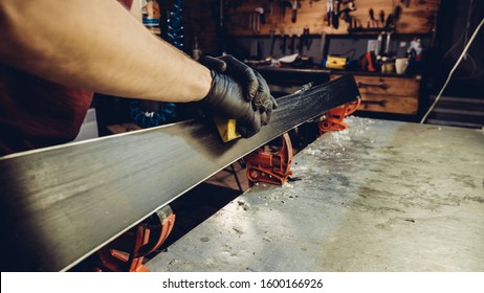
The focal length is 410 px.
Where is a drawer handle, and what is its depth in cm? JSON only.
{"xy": [373, 85], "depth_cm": 215.3}
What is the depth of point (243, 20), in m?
2.935
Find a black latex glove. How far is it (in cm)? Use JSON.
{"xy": [247, 82], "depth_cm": 75.8}
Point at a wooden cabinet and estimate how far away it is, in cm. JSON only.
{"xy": [389, 93], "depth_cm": 213.2}
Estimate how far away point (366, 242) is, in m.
0.784
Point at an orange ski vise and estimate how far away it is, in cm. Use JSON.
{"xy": [136, 244], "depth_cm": 70.3}
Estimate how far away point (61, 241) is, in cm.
59.6
